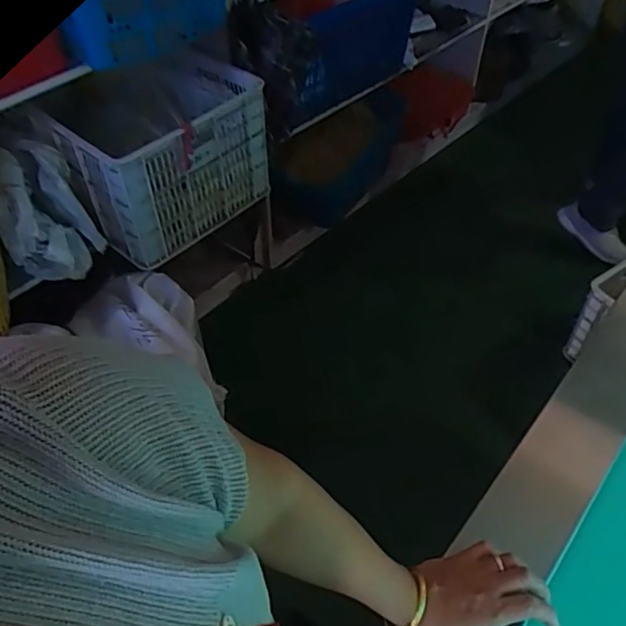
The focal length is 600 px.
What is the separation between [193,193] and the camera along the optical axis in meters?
1.40

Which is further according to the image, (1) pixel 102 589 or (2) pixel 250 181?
(2) pixel 250 181

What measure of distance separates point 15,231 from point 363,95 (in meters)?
1.23

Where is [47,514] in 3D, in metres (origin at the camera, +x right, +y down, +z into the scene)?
(-0.092, 0.070, 0.209)

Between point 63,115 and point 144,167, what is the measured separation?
372mm

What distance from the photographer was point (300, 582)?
0.52 m

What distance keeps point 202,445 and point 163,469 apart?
1.08 inches

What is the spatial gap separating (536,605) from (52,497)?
0.51 meters

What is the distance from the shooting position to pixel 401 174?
8.649 feet

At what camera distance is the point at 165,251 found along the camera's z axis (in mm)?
1394

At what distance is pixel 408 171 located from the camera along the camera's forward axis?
102.92 inches

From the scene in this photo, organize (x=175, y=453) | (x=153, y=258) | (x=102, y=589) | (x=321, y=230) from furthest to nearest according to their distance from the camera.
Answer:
(x=321, y=230), (x=153, y=258), (x=175, y=453), (x=102, y=589)

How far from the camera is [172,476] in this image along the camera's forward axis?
0.26 m

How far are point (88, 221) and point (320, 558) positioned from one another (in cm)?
111.7

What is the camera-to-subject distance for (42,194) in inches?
53.84

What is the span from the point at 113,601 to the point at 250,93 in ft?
4.39

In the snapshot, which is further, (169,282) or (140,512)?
(169,282)

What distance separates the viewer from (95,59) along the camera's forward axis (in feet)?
3.94

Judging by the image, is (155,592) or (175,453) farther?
(175,453)

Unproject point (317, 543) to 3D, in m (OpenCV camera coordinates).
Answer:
(0.004, 0.187, 0.489)

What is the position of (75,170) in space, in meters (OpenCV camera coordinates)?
(-0.530, -0.317, 1.339)

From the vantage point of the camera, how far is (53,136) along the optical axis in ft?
4.23

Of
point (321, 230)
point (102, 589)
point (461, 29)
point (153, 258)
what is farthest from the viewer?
point (461, 29)
